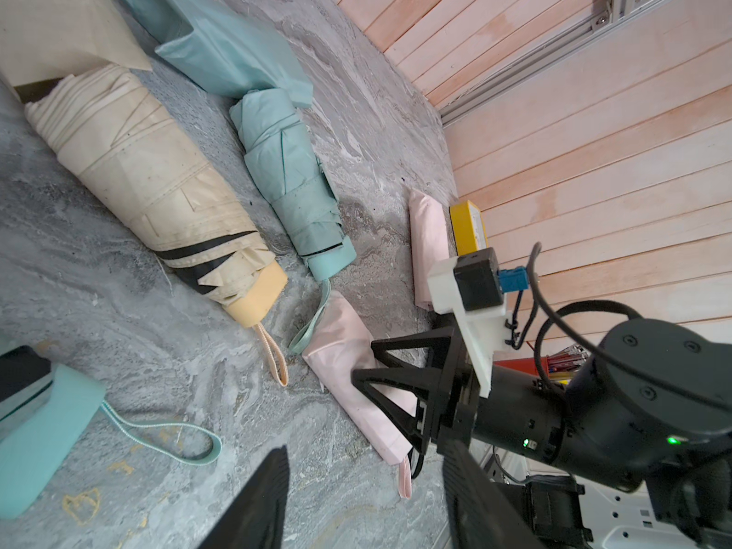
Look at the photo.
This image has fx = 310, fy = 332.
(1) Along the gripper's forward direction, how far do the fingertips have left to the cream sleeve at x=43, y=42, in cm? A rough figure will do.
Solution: About 13 cm along the axis.
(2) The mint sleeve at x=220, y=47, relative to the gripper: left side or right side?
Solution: left
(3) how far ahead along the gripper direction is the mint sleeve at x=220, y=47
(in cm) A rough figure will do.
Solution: 20 cm from the fingertips.
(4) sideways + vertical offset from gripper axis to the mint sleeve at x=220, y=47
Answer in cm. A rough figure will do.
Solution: The alignment correction needed for the mint sleeve at x=220, y=47 in the tool frame is 10 cm to the left and 13 cm up.
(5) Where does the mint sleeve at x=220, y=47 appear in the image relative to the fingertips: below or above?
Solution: In the image, the mint sleeve at x=220, y=47 is above the fingertips.
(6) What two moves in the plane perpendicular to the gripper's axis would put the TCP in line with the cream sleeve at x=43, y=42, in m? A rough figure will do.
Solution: You'd move 0.16 m to the left and 0.12 m up.
